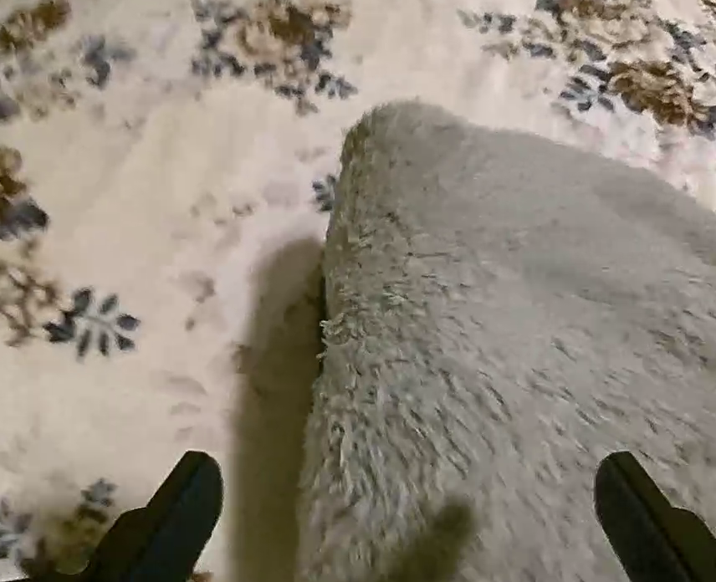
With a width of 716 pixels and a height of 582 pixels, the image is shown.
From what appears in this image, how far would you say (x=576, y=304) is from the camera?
211 millimetres

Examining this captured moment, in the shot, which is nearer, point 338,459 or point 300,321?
point 338,459

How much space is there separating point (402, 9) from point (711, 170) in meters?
0.454

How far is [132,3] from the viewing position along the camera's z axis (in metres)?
0.607

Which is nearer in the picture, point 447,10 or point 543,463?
point 543,463

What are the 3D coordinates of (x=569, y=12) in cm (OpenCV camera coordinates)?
(31.2, -43.2, 65.2)

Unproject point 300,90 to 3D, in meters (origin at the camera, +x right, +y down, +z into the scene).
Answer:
(-0.065, -0.219, 0.528)

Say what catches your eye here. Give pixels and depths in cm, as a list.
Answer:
- grey fluffy pants [553,364]: 19.5 cm
- floral bedspread [68,247]: 43.0 cm

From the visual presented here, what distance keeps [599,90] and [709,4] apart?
575 millimetres

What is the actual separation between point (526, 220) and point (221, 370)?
0.864 ft

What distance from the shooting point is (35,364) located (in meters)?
0.381

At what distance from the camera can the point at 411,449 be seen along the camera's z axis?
184 mm

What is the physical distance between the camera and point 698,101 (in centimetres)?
57.4

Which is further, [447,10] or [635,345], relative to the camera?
[447,10]

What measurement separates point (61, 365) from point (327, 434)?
30.1cm

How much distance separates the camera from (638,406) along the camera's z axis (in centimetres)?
19.0

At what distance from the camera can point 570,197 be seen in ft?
0.764

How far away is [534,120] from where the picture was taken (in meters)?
0.526
